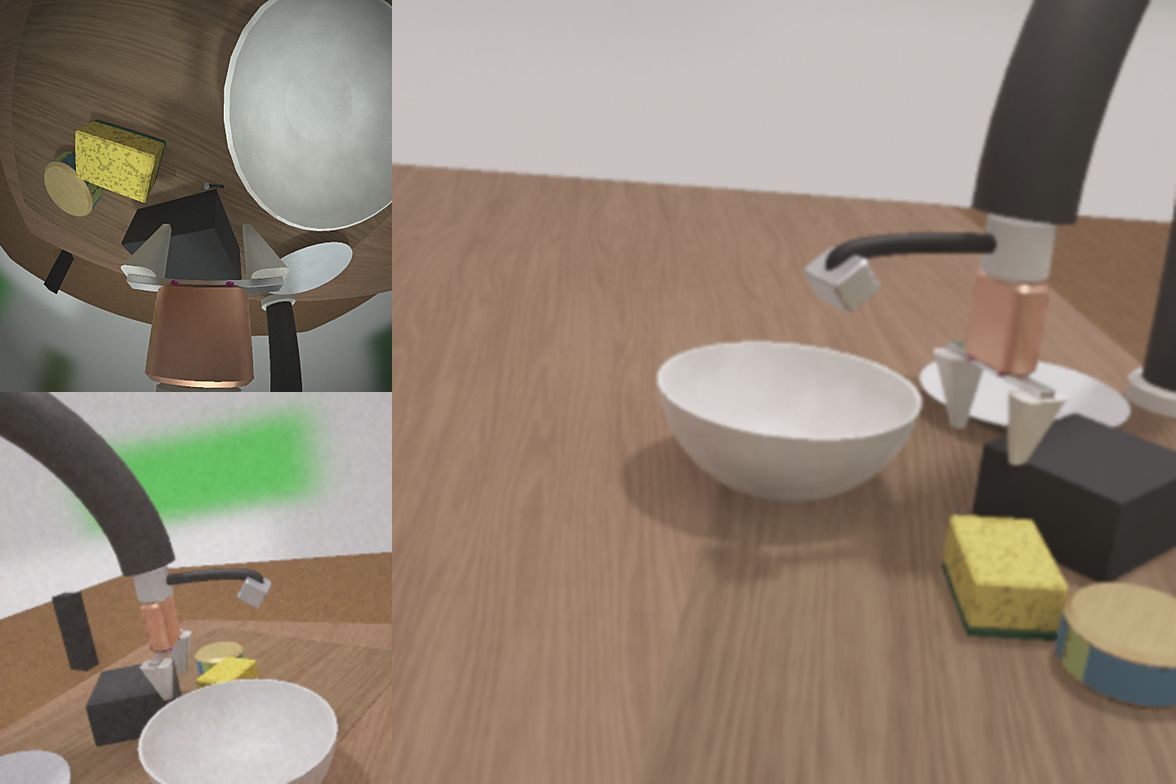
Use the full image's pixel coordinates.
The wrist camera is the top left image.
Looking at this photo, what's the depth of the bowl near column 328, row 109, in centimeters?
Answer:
Around 13.1cm.
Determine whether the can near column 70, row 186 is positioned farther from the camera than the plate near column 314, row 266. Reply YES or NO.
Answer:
NO.
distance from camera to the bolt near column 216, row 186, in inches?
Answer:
Looks like 7.9in.
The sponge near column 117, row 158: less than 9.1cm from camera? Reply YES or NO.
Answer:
NO.
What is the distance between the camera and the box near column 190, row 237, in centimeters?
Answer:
About 17.0cm from the camera.
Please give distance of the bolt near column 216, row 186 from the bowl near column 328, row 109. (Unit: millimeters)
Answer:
Approximately 143mm.
